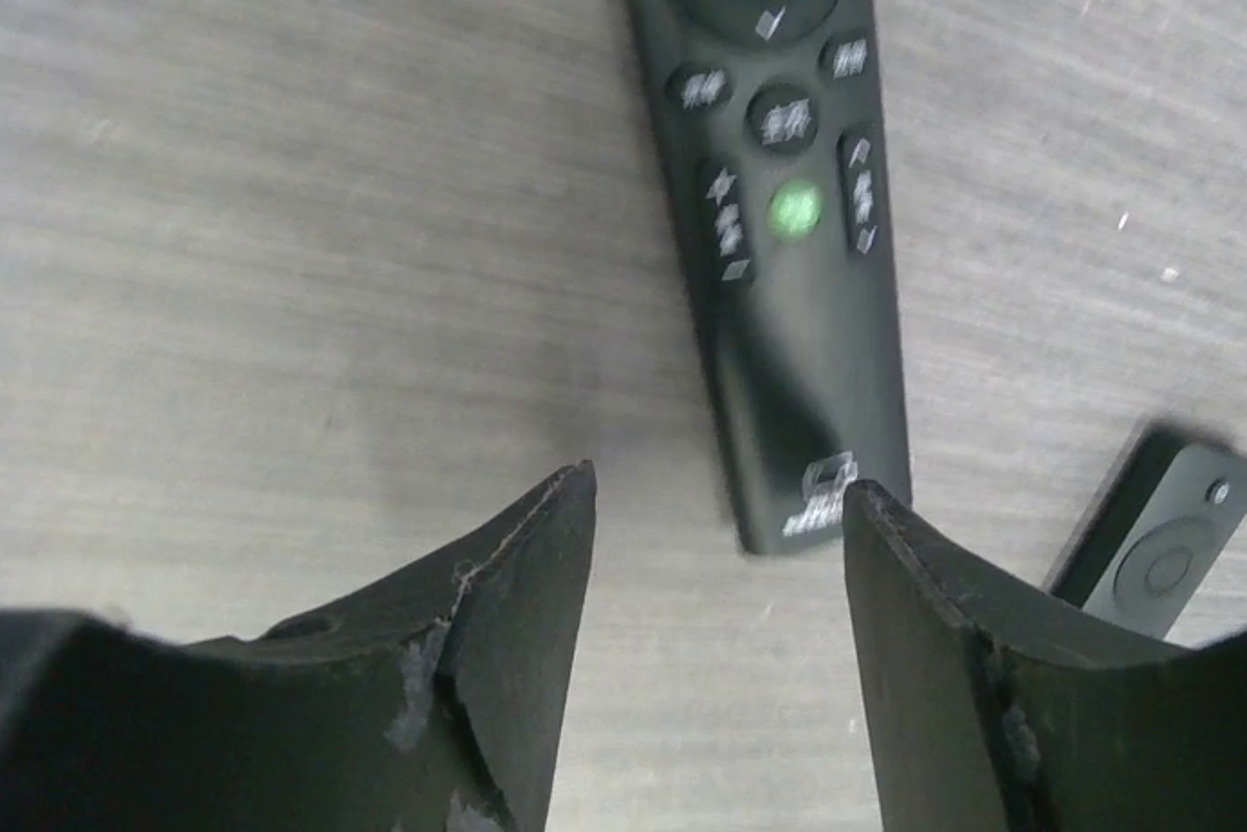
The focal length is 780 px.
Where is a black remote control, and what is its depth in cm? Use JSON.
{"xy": [757, 33], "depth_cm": 11.8}
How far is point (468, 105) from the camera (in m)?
0.123
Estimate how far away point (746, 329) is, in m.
0.141
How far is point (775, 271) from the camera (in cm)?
13.6
